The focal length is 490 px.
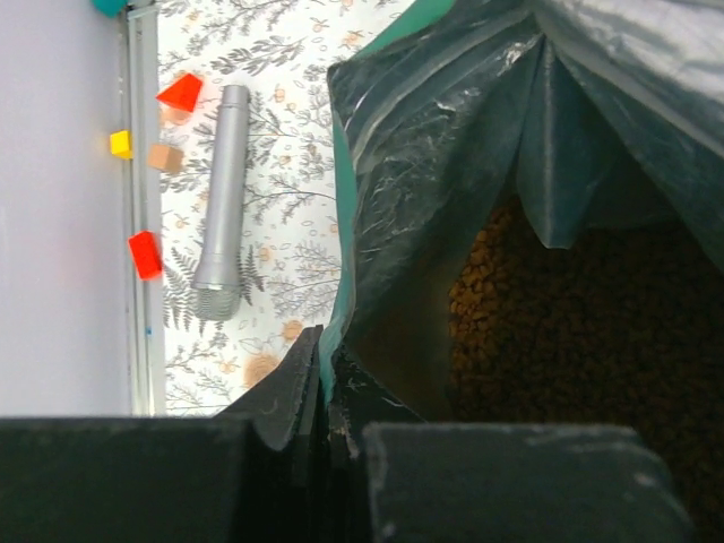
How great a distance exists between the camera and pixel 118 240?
57.0cm

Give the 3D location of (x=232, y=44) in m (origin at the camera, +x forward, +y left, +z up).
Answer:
(0.509, 0.138, 0.241)

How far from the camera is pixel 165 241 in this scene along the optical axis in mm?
519

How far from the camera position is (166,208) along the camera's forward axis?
0.520 meters

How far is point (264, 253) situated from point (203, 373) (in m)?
0.142

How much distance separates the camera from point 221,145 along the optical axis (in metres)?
0.472

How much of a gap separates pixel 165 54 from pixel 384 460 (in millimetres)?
604

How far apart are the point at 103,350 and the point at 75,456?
58.7 centimetres

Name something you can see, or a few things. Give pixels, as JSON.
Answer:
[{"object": "bag", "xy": [438, 147]}]

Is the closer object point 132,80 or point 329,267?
point 329,267

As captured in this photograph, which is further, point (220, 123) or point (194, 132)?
point (194, 132)

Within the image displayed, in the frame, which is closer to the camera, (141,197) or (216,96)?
(216,96)

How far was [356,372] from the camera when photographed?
0.104 metres

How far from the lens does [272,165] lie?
489 mm

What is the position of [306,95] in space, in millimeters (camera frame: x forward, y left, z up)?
(482, 56, 175)

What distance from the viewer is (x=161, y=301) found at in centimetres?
52.7

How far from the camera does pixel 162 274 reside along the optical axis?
52.7 centimetres

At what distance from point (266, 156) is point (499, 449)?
19.18 inches
